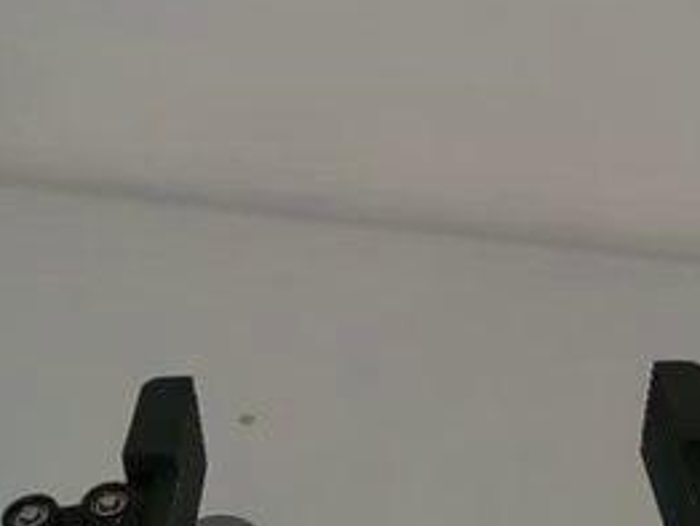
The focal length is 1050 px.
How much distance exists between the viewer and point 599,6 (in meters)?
0.435

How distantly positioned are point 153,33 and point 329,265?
13.4 centimetres

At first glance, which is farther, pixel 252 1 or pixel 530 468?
pixel 252 1

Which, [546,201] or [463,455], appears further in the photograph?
[546,201]

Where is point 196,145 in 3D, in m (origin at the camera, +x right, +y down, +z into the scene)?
(-0.073, -0.056, 0.508)

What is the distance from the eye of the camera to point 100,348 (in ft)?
1.352

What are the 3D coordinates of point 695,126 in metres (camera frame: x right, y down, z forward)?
(0.151, -0.059, 0.453)

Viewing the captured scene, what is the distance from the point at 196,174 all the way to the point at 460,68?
0.142 metres

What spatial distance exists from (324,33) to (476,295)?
0.134 meters

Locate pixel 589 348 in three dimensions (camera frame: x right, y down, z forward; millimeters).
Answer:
(95, 34, 416)

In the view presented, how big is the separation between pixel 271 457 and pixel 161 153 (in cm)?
20.4

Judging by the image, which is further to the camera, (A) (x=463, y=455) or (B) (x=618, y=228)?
(B) (x=618, y=228)

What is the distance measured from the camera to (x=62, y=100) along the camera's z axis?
510 millimetres

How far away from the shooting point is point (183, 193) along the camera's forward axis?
523 mm

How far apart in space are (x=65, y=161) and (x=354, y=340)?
197mm

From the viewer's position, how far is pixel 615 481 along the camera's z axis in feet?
1.160

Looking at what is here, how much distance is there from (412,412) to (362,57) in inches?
6.69

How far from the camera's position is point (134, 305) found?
0.437 meters

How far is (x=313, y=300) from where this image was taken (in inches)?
17.41

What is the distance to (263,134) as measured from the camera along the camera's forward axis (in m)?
0.498

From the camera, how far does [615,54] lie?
1.458 feet
